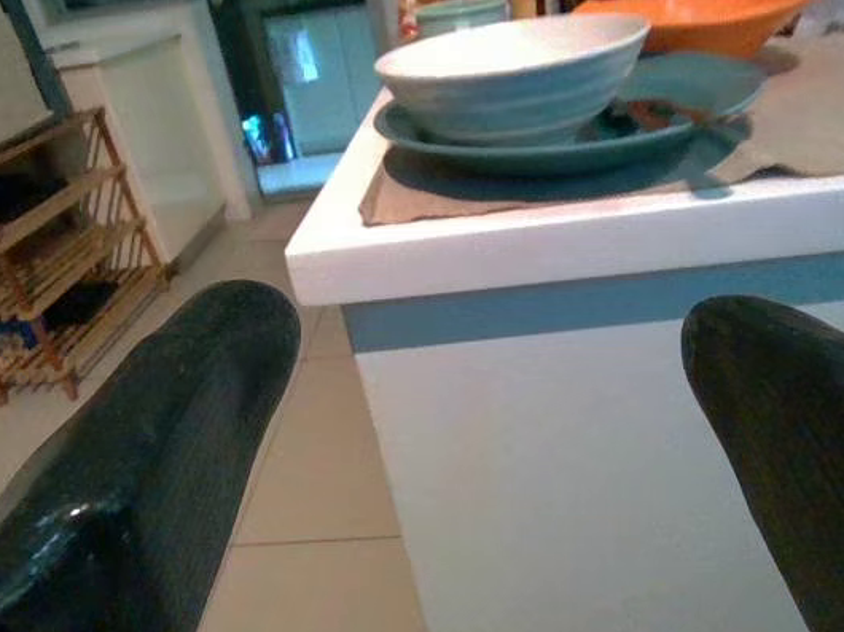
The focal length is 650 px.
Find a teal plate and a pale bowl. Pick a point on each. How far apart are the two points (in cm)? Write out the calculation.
Teal plate: at (677, 88), depth ≈ 42.0 cm
Pale bowl: at (507, 72), depth ≈ 30.8 cm
Offset in the image plane ≈ 12.4 cm
Depth offset = 42.0 - 30.8 = 11.2 cm
Total distance = √(offset in the image plane² + depth offset²) = √(12.4² + 11.2²) = 16.7 cm
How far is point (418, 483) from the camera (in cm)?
41.0
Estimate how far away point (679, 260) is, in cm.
30.9
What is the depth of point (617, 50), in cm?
31.1
